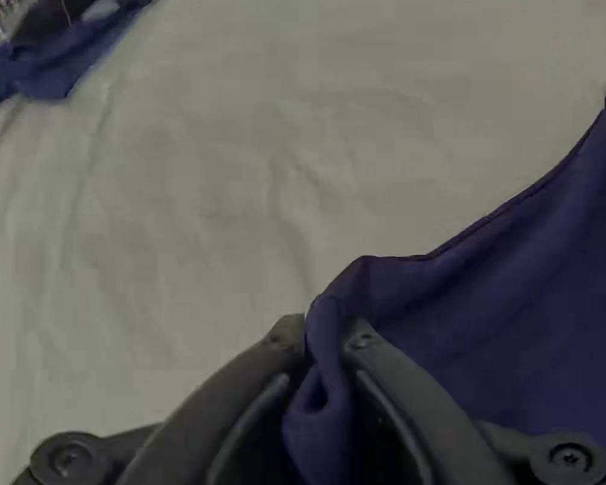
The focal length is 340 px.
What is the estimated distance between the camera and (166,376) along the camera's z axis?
230 millimetres

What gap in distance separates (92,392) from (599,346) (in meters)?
0.347

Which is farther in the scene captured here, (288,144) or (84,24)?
(84,24)

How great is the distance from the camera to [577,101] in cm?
28.1

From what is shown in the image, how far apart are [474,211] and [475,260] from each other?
0.051m

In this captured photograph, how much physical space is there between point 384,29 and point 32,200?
506 mm

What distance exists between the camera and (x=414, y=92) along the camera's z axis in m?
0.319

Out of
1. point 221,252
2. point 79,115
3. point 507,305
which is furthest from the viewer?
point 79,115

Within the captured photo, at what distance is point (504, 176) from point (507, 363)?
6.75 inches

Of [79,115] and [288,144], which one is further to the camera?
[79,115]

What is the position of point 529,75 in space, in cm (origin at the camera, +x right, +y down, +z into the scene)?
(26.5, -18.4, 30.8)

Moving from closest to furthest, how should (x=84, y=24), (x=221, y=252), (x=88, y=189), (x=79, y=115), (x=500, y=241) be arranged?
(x=500, y=241) → (x=221, y=252) → (x=88, y=189) → (x=79, y=115) → (x=84, y=24)

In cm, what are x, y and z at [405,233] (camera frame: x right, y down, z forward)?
(7.7, -0.5, 25.3)

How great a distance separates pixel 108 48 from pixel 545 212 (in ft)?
2.356

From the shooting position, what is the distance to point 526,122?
27.9 centimetres

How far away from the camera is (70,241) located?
0.299 meters

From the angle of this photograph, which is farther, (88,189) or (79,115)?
(79,115)

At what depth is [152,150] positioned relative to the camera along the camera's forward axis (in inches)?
13.30

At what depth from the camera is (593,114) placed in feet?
0.880

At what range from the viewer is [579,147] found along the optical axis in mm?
251

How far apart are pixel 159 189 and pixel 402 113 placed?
0.813 feet

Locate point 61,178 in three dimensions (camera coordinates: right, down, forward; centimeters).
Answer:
(-29.3, -6.4, 34.6)

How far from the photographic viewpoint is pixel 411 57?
34.8cm
